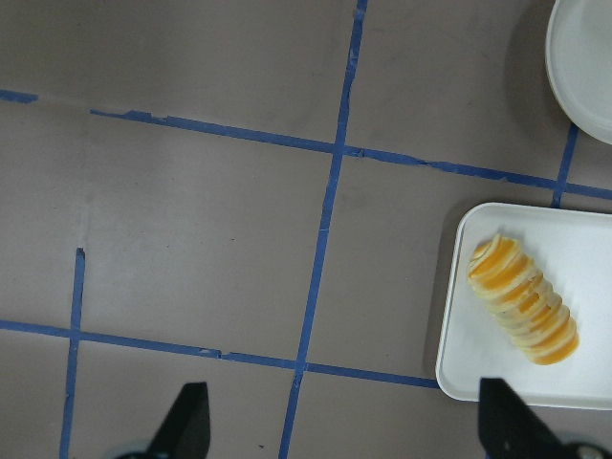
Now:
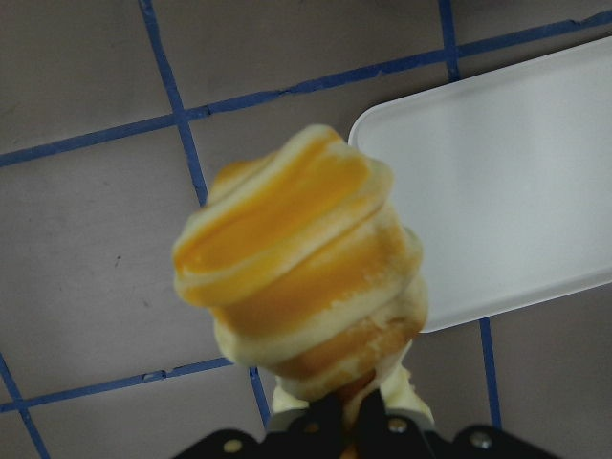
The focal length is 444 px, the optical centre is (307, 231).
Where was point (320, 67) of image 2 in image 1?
[462, 156]
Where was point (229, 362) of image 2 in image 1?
[279, 365]
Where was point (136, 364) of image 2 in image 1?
[198, 336]
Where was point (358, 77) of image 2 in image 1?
[486, 175]
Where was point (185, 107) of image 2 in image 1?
[346, 143]
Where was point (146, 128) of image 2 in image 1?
[307, 146]
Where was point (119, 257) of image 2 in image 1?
[231, 239]
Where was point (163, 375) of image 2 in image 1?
[219, 355]
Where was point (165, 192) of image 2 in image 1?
[297, 202]
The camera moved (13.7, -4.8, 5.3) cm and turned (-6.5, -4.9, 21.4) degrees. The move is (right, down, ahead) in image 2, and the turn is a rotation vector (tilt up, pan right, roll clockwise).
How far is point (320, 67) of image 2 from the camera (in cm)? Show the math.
In image 1: (462, 156)
Lens distortion: small
Corrected for the turn = (462, 156) rotated by (6.5, 4.9, -21.4) degrees = (460, 38)
Disparity in x = 460 - 320 = 140 px
Pixels from centre = 460 - 307 = 153 px
Depth = (focal length × move right - pixels from centre × move ahead) / disparity = (444 × 13.7 - 153 × 5.3) / 140 = (6082.8 - 810.9) / 140 = 5271.9 / 140 = 37.7 cm
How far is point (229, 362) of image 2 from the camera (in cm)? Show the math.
In image 1: (279, 365)
Lens distortion: small
Corrected for the turn = (279, 365) rotated by (6.5, 4.9, -21.4) degrees = (357, 307)
Disparity in x = 357 - 229 = 128 px
Pixels from centre = 357 - 307 = 50 px
Depth = (focal length × move right - pixels from centre × move ahead) / disparity = (444 × 13.7 - 50 × 5.3) / 128 = (6082.8 - 265) / 128 = 5817.8 / 128 = 45.5 cm
